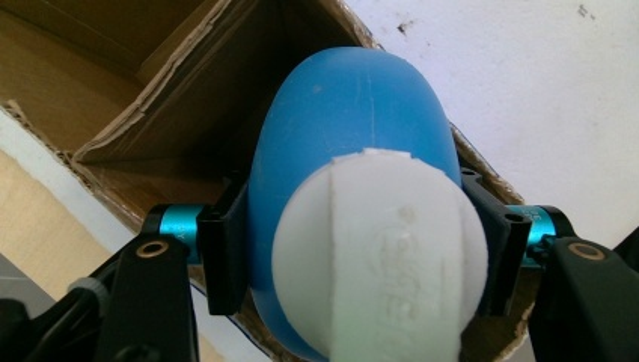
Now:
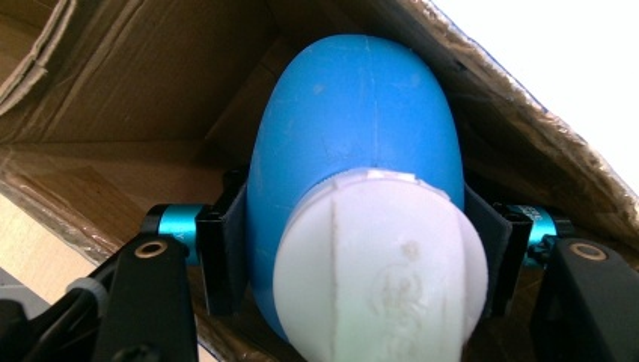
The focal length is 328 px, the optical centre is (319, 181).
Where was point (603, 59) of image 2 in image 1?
[555, 140]
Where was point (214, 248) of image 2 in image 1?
on the gripper
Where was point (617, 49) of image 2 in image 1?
[566, 134]
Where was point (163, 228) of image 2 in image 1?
on the gripper
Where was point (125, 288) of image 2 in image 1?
on the gripper
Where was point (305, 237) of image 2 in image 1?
moved
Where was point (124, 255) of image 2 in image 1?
on the gripper
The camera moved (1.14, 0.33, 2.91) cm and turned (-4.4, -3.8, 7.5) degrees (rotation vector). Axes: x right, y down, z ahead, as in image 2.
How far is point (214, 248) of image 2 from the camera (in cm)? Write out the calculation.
Match in image 1: it moves with the camera, so can't triangulate
Estimated depth ≈ 8.1 cm
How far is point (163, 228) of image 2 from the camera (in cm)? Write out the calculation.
Match in image 1: it moves with the camera, so can't triangulate
Estimated depth ≈ 8.0 cm
